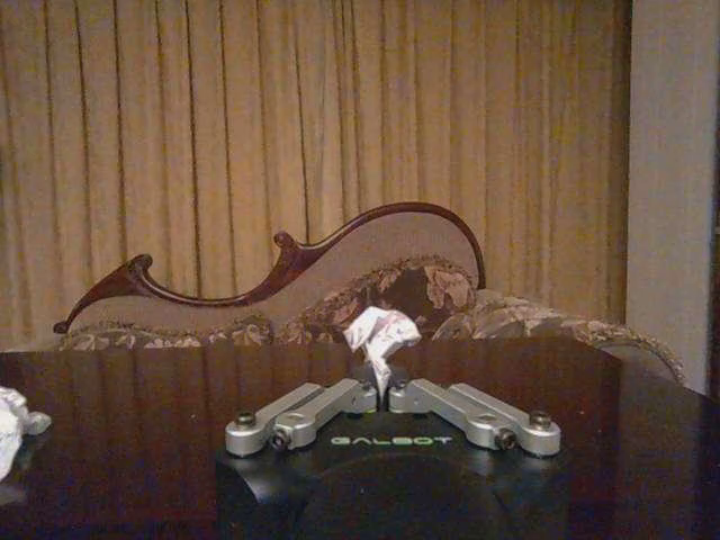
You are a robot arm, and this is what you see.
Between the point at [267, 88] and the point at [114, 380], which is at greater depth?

The point at [267, 88].

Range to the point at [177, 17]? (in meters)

About 2.16 m.

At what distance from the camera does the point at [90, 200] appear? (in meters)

About 2.21 m.

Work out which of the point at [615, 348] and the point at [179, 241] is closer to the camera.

The point at [615, 348].

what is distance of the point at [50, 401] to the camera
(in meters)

About 0.40 m.

